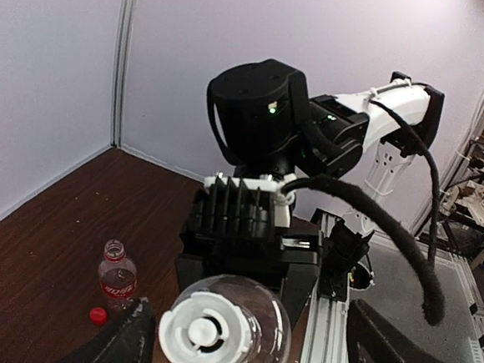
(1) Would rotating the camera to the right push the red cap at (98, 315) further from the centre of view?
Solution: yes
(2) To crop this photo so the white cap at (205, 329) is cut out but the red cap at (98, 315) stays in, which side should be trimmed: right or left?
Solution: right
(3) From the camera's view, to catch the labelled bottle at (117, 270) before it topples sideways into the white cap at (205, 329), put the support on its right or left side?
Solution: right
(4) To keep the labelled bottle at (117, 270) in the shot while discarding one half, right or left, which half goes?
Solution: right
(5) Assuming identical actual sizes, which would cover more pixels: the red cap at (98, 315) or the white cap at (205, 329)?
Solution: the white cap
